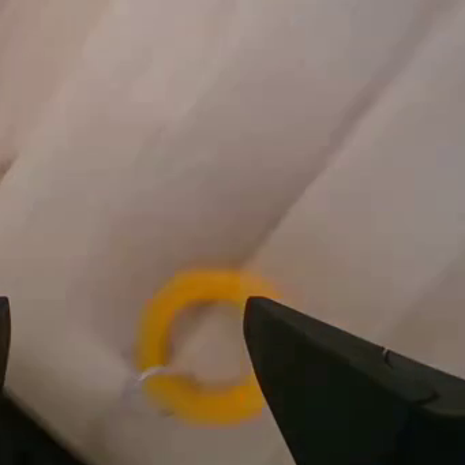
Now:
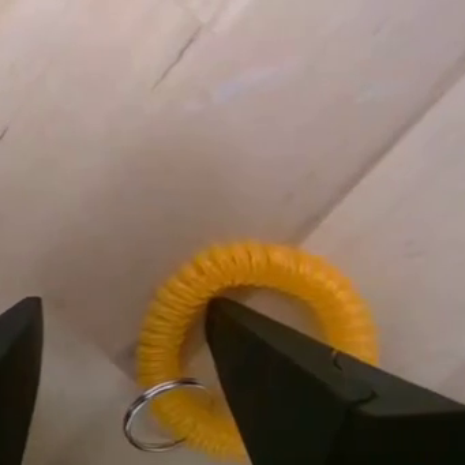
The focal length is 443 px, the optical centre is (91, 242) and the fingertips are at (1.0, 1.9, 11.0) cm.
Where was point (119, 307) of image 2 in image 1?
[124, 316]
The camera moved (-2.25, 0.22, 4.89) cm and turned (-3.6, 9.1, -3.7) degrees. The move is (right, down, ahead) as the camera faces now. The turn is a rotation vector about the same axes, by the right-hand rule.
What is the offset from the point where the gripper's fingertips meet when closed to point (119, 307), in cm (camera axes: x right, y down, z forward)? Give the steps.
Match in image 1: (124, 316)
Lens distortion: small
Without the rotation = (124, 316) rotated by (3.6, -9.1, 3.7) degrees = (50, 287)
Shift in x = 50 - 119 = -69 px
Pixels from centre = 50 - 91 = -41 px
Depth = (focal length · move right - pixels from centre · move ahead) / shift = (443 · (-2.25) - (-41) · 4.89) / (-69) = (-996.75 - (-200.49)) / (-69) = -796.26 / (-69) = 11.5 cm
Right of the camera = (x - centre x) · depth / focal length = (119 - 91) · 11.5 / 443 = 0.7 cm
Down from the camera = (y - centre y) · depth / focal length = (307 - 242) · 11.5 / 443 = 1.7 cm
Offset = (right, down, depth) - fingertips = (0.7, 1.7, 11.5) - (1.0, 1.9, 11.0) = (-0.3, -0.2, 0.5) cm
Would closing now pinch that exact spot? maybe
